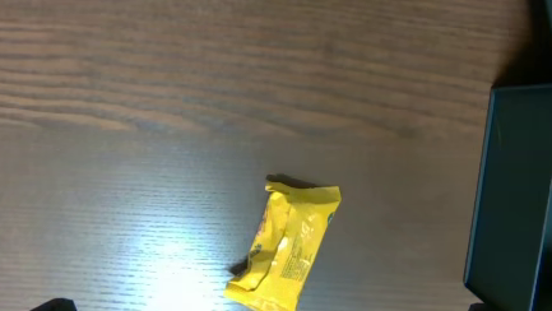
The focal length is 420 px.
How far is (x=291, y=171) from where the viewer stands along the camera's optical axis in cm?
35.4

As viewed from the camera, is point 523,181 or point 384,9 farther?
point 384,9

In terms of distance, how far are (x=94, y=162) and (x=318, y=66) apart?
0.200 m

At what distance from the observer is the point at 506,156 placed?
339 millimetres

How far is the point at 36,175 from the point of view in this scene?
1.099 feet

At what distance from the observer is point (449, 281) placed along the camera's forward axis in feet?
1.250

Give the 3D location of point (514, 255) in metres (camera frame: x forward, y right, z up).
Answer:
(0.320, 0.185, -0.078)

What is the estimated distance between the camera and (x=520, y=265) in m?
0.313

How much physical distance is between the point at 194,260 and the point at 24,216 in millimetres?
146

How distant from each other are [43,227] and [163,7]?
0.207m

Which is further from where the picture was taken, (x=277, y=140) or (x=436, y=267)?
(x=436, y=267)

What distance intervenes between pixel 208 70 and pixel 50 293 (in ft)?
0.775

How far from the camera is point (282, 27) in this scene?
13.31 inches

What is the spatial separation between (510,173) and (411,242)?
0.100 meters

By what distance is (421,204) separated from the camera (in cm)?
36.9

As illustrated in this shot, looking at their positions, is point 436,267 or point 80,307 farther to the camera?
point 436,267

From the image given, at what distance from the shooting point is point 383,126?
356mm

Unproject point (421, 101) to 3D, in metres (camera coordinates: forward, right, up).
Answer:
(0.356, 0.123, 0.046)

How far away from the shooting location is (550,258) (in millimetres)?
384

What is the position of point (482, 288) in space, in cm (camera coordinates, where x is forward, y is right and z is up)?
(35.8, 18.0, -11.6)

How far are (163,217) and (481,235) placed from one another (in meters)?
0.277
